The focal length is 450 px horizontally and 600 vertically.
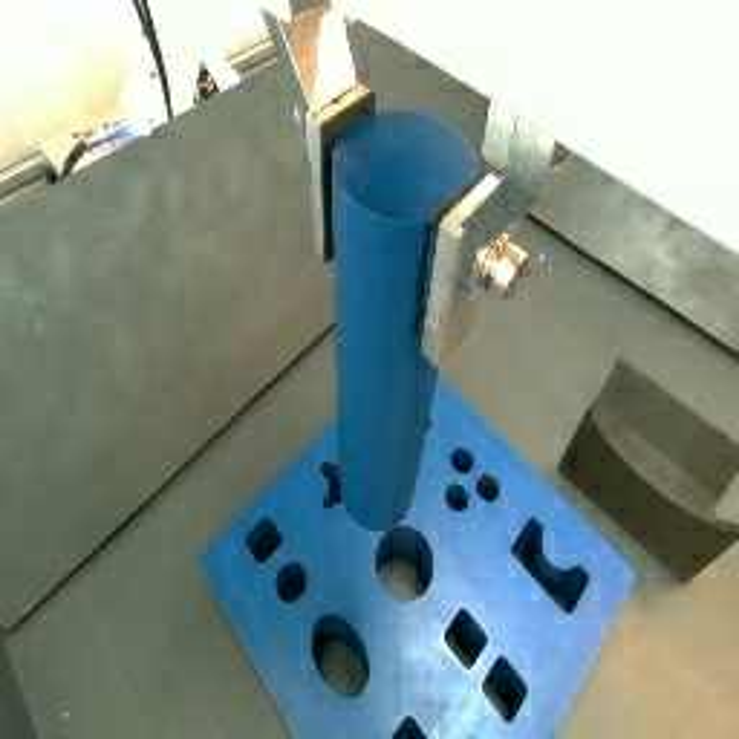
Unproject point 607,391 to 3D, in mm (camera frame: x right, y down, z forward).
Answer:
(239, 13, 436)

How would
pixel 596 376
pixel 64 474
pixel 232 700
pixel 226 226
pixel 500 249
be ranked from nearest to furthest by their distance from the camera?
pixel 500 249 < pixel 232 700 < pixel 64 474 < pixel 226 226 < pixel 596 376

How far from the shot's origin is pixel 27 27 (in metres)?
0.573

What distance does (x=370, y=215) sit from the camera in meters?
0.115

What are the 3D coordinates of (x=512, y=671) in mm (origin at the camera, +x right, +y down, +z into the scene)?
(100, 148, 297)

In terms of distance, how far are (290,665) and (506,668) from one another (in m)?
0.144

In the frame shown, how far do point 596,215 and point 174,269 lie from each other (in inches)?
20.83

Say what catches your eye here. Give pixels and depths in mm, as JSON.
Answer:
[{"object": "flat blue block", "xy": [549, 622], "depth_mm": 308}, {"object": "long bright blue peg", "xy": [391, 318], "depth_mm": 135}]

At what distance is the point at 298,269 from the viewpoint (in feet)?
1.557

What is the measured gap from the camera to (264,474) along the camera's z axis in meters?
0.417

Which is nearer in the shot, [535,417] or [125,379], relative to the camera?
[125,379]

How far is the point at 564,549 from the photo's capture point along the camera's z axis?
13.09 inches

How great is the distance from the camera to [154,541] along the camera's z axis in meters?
0.387

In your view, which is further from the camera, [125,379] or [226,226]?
[226,226]

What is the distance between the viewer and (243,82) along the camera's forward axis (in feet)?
1.432

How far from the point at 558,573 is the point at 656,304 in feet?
1.097

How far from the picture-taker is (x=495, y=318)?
51.5 centimetres

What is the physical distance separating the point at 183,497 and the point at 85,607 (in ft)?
0.315
